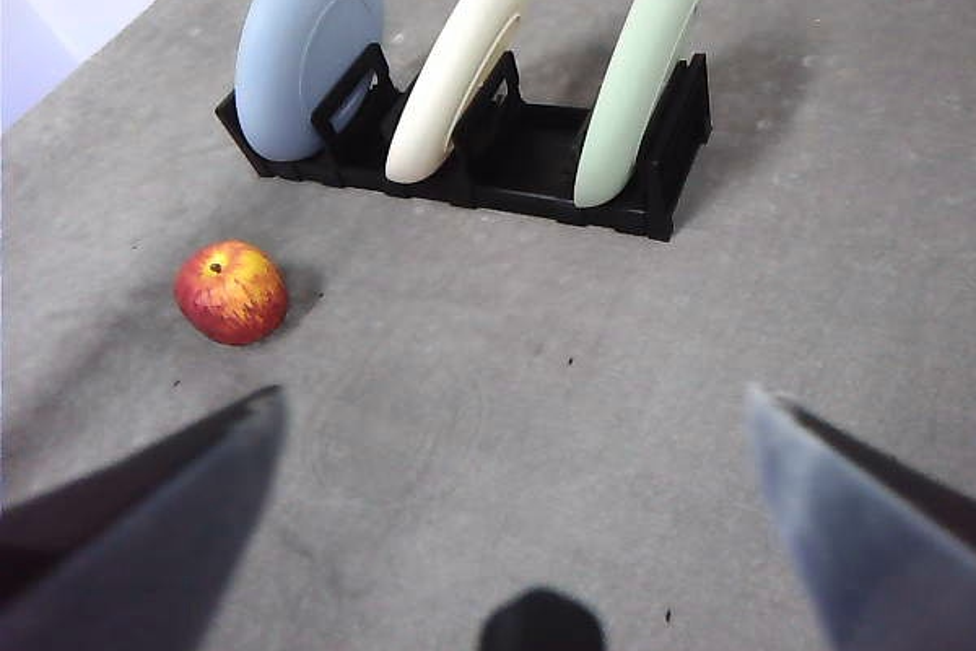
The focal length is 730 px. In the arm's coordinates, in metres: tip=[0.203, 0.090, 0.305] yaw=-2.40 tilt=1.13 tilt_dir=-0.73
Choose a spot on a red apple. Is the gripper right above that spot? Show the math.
Red apple: at (233, 290)
Going straight down, the gripper lands: below the image
Offset right in the image ≈ -0.262 m
Offset up in the image ≈ 0.262 m
Image right, in the arm's axes = (cos(yaw), sin(yaw)) = (cos(-2.40), sin(-2.40)) = (-0.737, -0.675)
Image up, in the arm's axes = (-sin(yaw), cos(yaw)) = (0.675, -0.737)
Move = offset right * image right + offset up * image up = -0.262 * (-0.737, -0.675) + 0.262 * (0.675, -0.737) = (0.370, -0.016) m
Goal = tip + move = (0.203, 0.090) + (0.370, -0.016) = (0.573, 0.074) m
Length of the move = sqrt(0.370^2 + (-0.016)^2) = 0.370 m
Lined up (within 0.02 m)? 0.370 >= 0.02, so no
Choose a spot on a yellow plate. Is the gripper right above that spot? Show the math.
Yellow plate: at (459, 64)
Going straight down, the gripper lands: below the image
Offset right in the image ≈ -0.078 m
Offset up in the image ≈ 0.346 m
Image right, in the arm's axes = (cos(yaw), sin(yaw)) = (cos(-2.40), sin(-2.40)) = (-0.737, -0.675)
Image up, in the arm's axes = (-sin(yaw), cos(yaw)) = (0.675, -0.737)
Move = offset right * image right + offset up * image up = -0.078 * (-0.737, -0.675) + 0.346 * (0.675, -0.737) = (0.291, -0.202) m
Goal = tip + move = (0.203, 0.090) + (0.291, -0.202) = (0.494, -0.112) m
Length of the move = sqrt(0.291^2 + (-0.202)^2) = 0.354 m
Lined up (within 0.02 m)? 0.354 >= 0.02, so no
